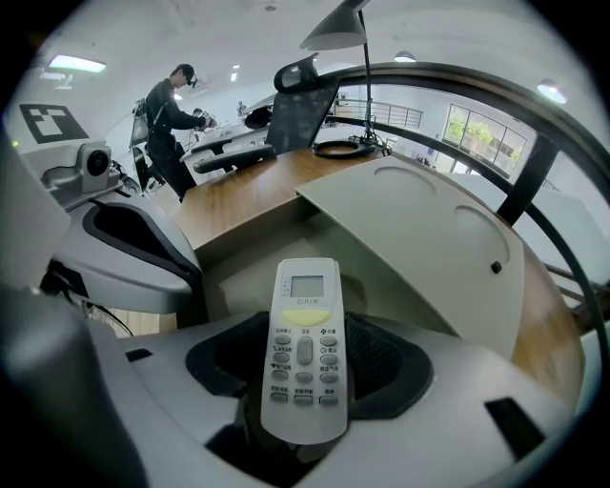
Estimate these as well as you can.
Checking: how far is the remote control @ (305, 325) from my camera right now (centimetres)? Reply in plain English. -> From where the picture was taken, the remote control @ (305, 325) is about 8.5 centimeters away.
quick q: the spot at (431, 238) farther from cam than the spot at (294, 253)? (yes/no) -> No
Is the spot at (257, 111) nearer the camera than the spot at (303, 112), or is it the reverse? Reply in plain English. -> Between the spot at (257, 111) and the spot at (303, 112), the one that comes first in depth is the spot at (303, 112).
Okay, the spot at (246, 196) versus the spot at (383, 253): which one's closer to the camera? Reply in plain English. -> Looking at the spot at (246, 196) and the spot at (383, 253), the camera sits closer to the spot at (383, 253).
